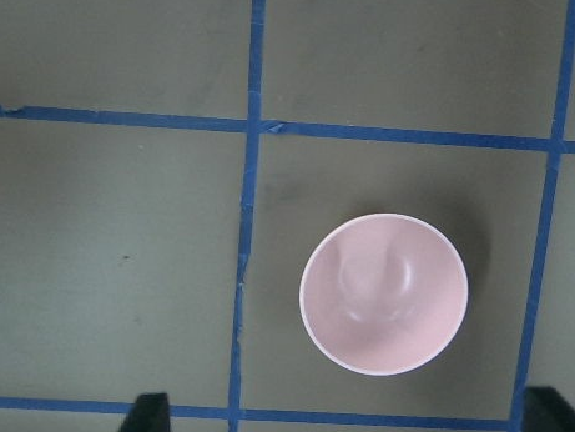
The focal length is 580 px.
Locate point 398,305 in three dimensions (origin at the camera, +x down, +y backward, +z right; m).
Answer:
(0.071, -0.464, 0.089)

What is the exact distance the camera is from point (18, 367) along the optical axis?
1.563 feet

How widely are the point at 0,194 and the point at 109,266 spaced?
0.099 meters

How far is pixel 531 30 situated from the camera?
1.407 feet

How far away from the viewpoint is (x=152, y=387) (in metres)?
0.482

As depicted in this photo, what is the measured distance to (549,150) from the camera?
0.447 m

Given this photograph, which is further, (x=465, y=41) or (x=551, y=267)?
(x=551, y=267)

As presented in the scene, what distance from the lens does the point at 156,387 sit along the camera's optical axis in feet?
1.581

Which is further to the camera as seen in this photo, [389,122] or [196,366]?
[196,366]

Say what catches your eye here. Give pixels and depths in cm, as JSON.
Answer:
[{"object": "bowl", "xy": [384, 294], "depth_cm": 46.5}]

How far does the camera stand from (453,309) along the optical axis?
423 mm

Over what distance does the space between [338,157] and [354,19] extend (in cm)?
10.4

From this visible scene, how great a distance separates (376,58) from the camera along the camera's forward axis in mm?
432

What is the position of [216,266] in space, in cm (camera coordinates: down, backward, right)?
(4.0, -46.3, -5.6)

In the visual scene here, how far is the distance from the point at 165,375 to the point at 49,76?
9.88 inches

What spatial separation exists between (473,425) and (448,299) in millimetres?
138

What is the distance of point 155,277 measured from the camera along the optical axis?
46.4cm
